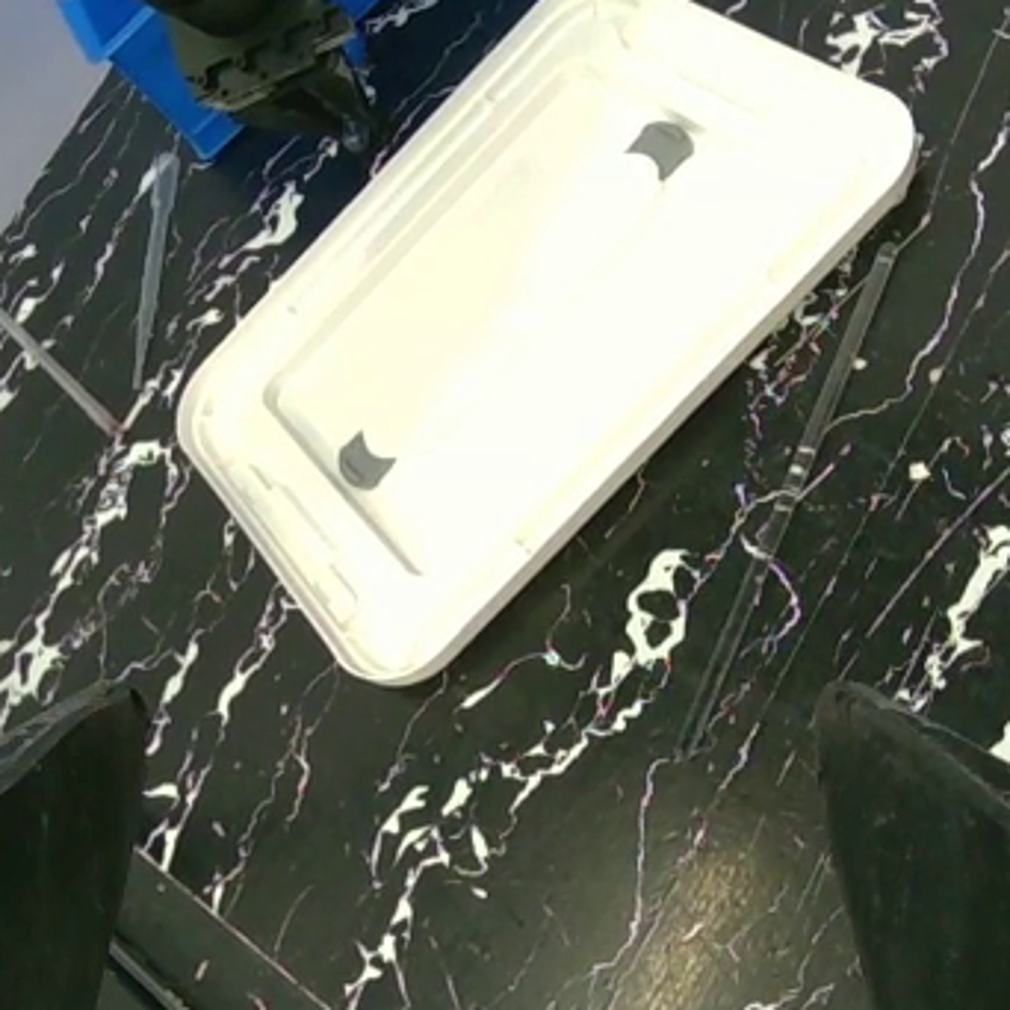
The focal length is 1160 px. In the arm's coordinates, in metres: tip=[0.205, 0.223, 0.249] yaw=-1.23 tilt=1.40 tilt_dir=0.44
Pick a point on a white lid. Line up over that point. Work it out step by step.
White lid: pixel (645, 175)
Spot straight below the gripper: (892, 981)
Offset right in the image ≈ -0.042 m
Offset up in the image ≈ 0.322 m
Image right, in the arm's axes = (cos(yaw), sin(yaw)) = (cos(-1.23), sin(-1.23)) = (0.334, -0.942)
Image up, in the arm's axes = (-sin(yaw), cos(yaw)) = (0.942, 0.334)
Move = offset right · image right + offset up · image up = -0.042 · (0.334, -0.942) + 0.322 · (0.942, 0.334) = (0.289, 0.147) m
Goal = tip + move = (0.205, 0.223) + (0.289, 0.147) = (0.494, 0.370) m
Length of the move = √(0.289² + 0.147²) = 0.324 m
Lined up to begin with (within 0.02 m)? 0.324 ≥ 0.02, so no
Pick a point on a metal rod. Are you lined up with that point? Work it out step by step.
Metal rod: pixel (725, 660)
Spot straight below the gripper: (892, 981)
Offset right in the image ≈ -0.037 m
Offset up in the image ≈ 0.106 m
Image right, in the arm's axes = (cos(yaw), sin(yaw)) = (cos(-1.23), sin(-1.23)) = (0.334, -0.942)
Image up, in the arm's axes = (-sin(yaw), cos(yaw)) = (0.942, 0.334)
Move = offset right · image right + offset up · image up = -0.037 · (0.334, -0.942) + 0.106 · (0.942, 0.334) = (0.087, 0.070) m
Goal = tip + move = (0.205, 0.223) + (0.087, 0.070) = (0.292, 0.293) m
Length of the move = √(0.087² + 0.070²) = 0.112 m
Lined up (within 0.02 m)? 0.112 ≥ 0.02, so no
